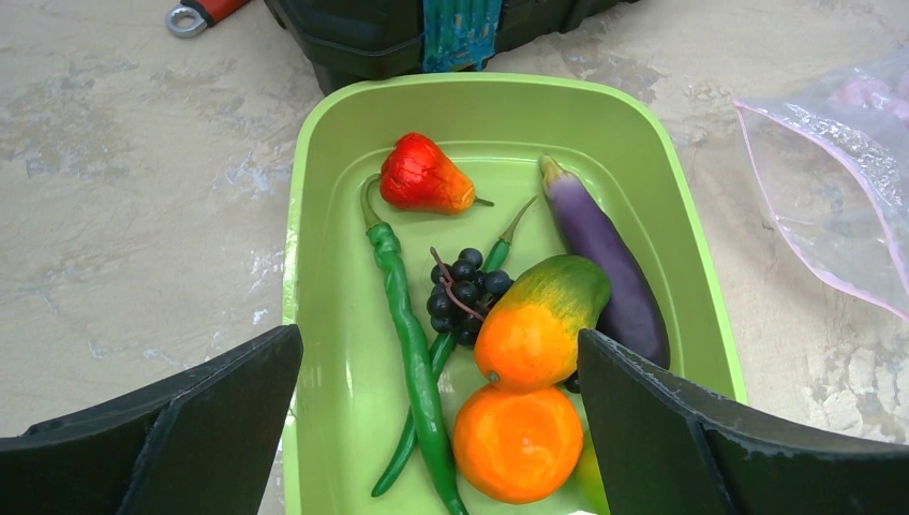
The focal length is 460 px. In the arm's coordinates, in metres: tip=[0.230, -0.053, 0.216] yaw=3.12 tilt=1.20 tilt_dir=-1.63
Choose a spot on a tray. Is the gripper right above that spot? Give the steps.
Tray: pixel (506, 117)
Going straight down, the gripper lands at: (417, 387)
Error right in the image ≈ 0.063 m
Error up in the image ≈ 0.212 m
Image right, in the arm's axes = (cos(yaw), sin(yaw)) = (cos(3.12), sin(3.12)) = (-1.000, 0.022)
Image up, in the arm's axes = (-sin(yaw), cos(yaw)) = (-0.022, -1.000)
Move = error right × image right + error up × image up = 0.063 × (-1.000, 0.022) + 0.212 × (-0.022, -1.000) = (-0.068, -0.211) m
New position = tip + move = (0.230, -0.053) + (-0.068, -0.211) = (0.162, -0.264) m
Distance to move = √((-0.068)² + (-0.211)²) = 0.222 m
Lined up (within 0.02 m)? 0.222 ≥ 0.02, so no
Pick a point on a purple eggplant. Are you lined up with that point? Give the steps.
Purple eggplant: pixel (632, 324)
Going straight down, the gripper lands at: (417, 387)
Error right in the image ≈ 0.153 m
Error up in the image ≈ 0.045 m
Image right, in the arm's axes = (cos(yaw), sin(yaw)) = (cos(3.12), sin(3.12)) = (-1.000, 0.022)
Image up, in the arm's axes = (-sin(yaw), cos(yaw)) = (-0.022, -1.000)
Move = error right × image right + error up × image up = 0.153 × (-1.000, 0.022) + 0.045 × (-0.022, -1.000) = (-0.154, -0.042) m
New position = tip + move = (0.230, -0.053) + (-0.154, -0.042) = (0.076, -0.095) m
Distance to move = √((-0.154)² + (-0.042)²) = 0.160 m
Lined up (within 0.02 m)? 0.160 ≥ 0.02, so no
